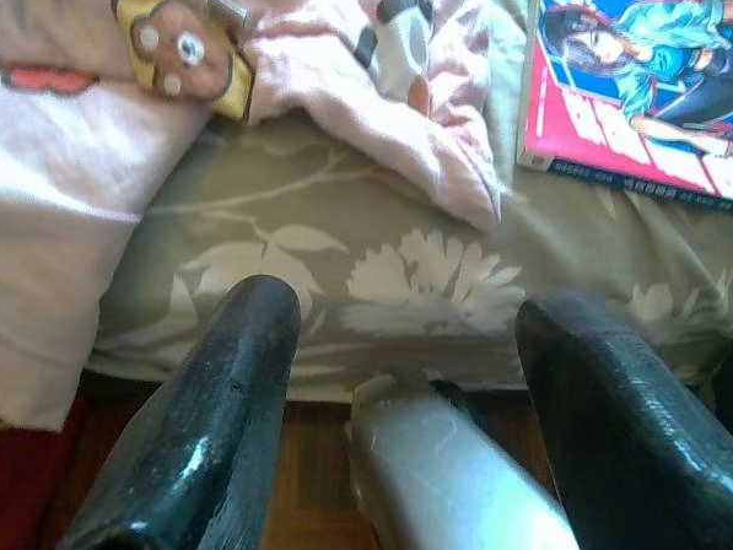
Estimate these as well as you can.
| depth of the point at (542, 75) | 28.9 centimetres |
| dist the point at (286, 138) to the point at (280, 217) | 4.3 centimetres |
| depth reading for the point at (322, 371) | 39.5 centimetres |
| distance camera to the point at (280, 217) | 26.9 centimetres |
| measured depth of the point at (118, 47) | 24.3 centimetres |
| the point at (632, 46) distance to camera | 30.6 centimetres |
| measured depth of the point at (286, 138) | 26.9 centimetres |
| the point at (257, 199) depth (from camera) | 26.8 centimetres |
